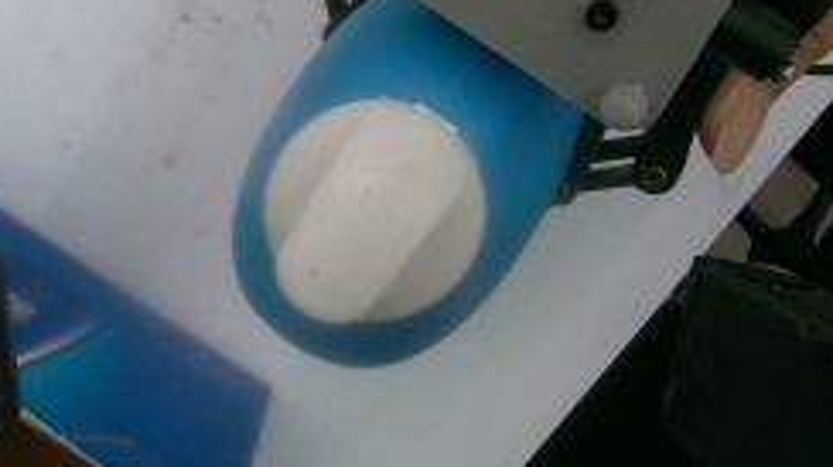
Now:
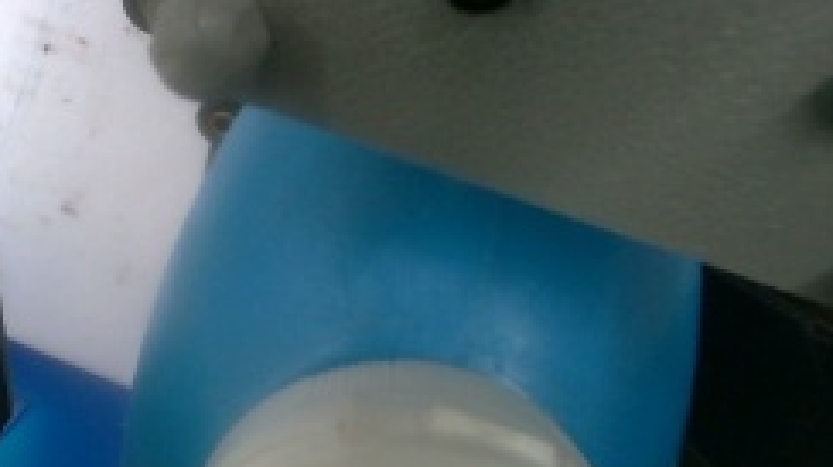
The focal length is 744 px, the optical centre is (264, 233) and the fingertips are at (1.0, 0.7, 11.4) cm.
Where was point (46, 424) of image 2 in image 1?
[125, 338]
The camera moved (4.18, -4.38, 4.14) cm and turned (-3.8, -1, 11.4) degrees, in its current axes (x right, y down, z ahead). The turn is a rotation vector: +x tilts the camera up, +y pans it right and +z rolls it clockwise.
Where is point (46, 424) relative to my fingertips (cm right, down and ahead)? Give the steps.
Match in image 1: (125, 338)
Lens distortion: small
With the camera's turn undone = (125, 338) rotated by (3.8, 1, -11.4) degrees = (158, 312)
Parallax in x = 158 - 46 = 112 px
Pixels from centre = 158 - 264 = -106 px
Depth = (focal length * move right - pixels from centre * move ahead) / parallax = (744 * 4.18 - (-106) * 4.14) / 112 = (3109.92 - (-438.84)) / 112 = 3548.76 / 112 = 31.7 cm
Right of the camera = (x - centre x) * depth / focal length = (46 - 264) * 31.7 / 744 = -9.3 cm
Down from the camera = (y - centre y) * depth / focal length = (424 - 233) * 31.7 / 744 = 8.1 cm
From the fingertips = (right, down, depth) - fingertips = (-9.3, 8.1, 31.7) - (1.0, 0.7, 11.4) = (-10.3, 7.4, 20.3) cm
Would the fingertips close on that exact spot? no
